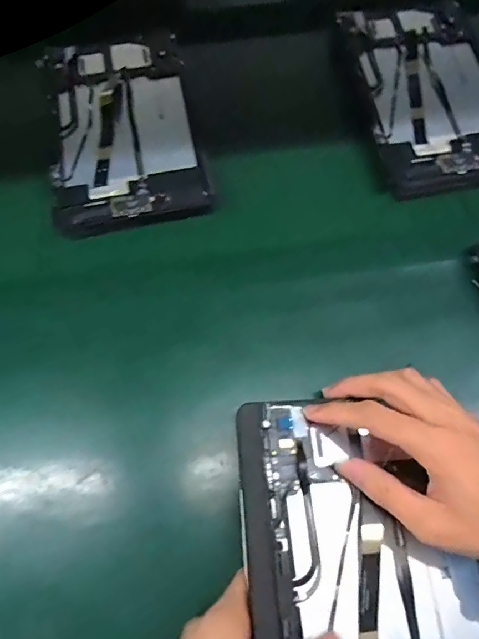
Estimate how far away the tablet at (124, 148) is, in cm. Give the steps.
Edge pixels: (99, 44), (137, 226)
True size ≈ 19.6 cm
Size in pixels = √((137 - 99)² + (226 - 44)²) = 186 px
Focal length ≈ 440 px
Depth = focal length × true size / size in pixels = 440 × 19.6 / 186 = 46.4 cm
